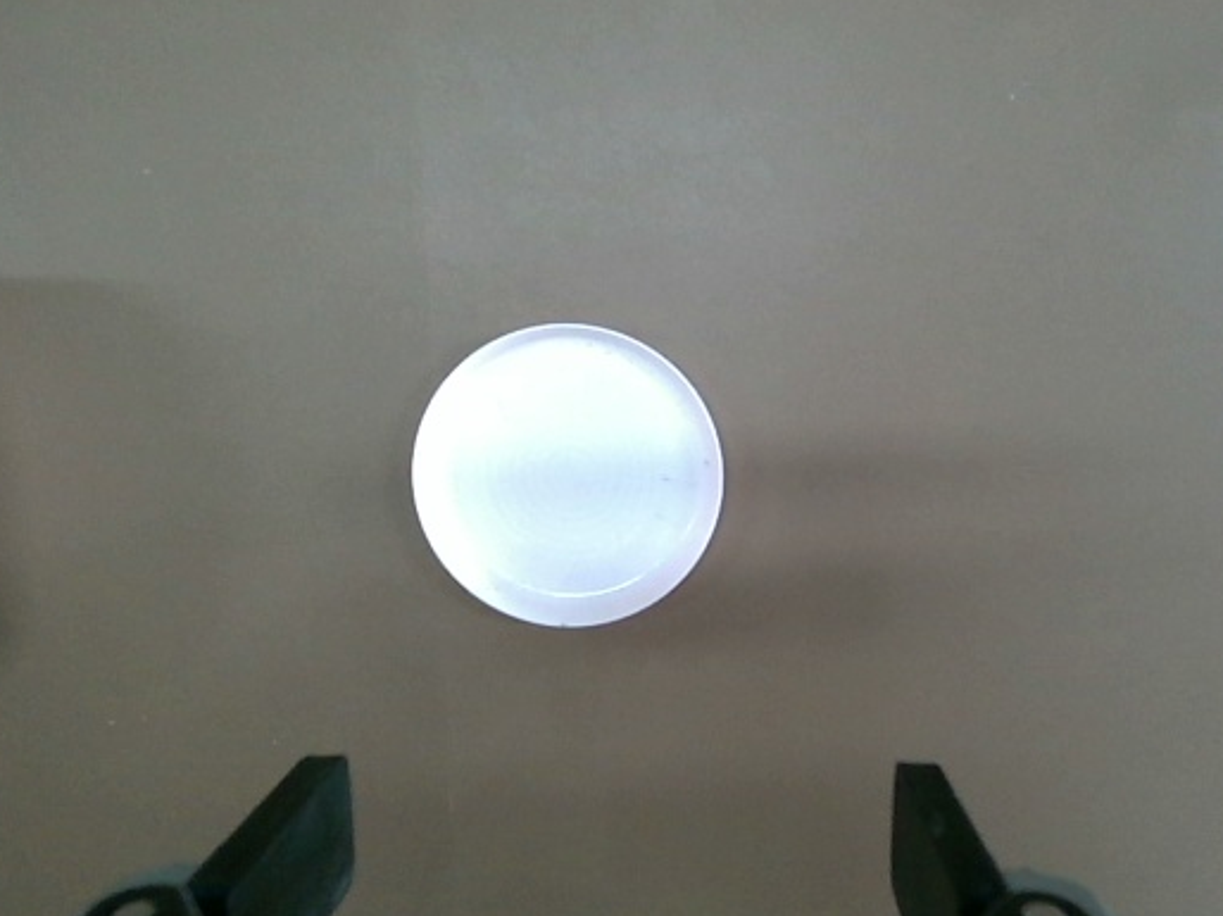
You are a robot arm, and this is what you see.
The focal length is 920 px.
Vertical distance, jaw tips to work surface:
40.9 cm
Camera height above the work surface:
56.1 cm
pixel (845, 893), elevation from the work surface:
0.0 cm
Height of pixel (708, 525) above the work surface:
1.6 cm
